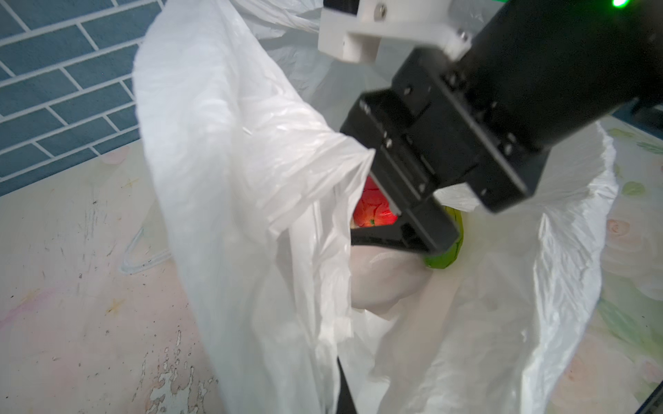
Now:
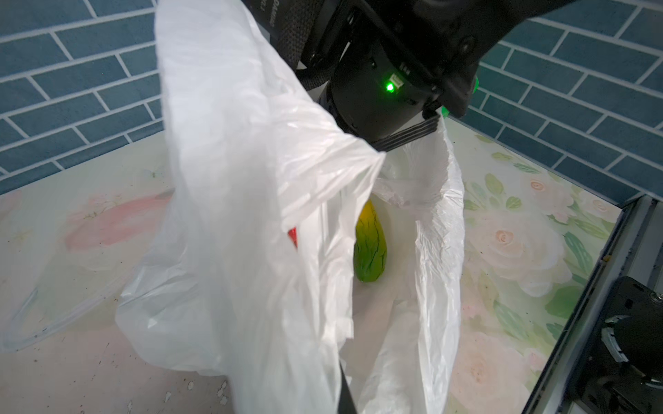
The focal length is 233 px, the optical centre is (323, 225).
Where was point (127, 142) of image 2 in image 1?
hidden
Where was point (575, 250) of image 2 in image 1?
out of view
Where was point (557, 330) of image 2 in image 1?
out of view
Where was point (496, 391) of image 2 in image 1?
[594, 393]
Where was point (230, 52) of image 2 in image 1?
moved
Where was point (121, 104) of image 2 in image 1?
hidden
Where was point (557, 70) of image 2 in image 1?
out of view
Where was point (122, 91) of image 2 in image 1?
hidden
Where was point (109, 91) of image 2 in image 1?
hidden
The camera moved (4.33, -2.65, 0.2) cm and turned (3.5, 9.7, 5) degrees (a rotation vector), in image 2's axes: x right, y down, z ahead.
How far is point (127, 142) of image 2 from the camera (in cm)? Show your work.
Same point in image 1: hidden, so can't triangulate
Depth ~ 49.1 cm
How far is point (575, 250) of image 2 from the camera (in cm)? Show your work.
Same point in image 1: out of view, so can't triangulate
Depth ~ 35.2 cm
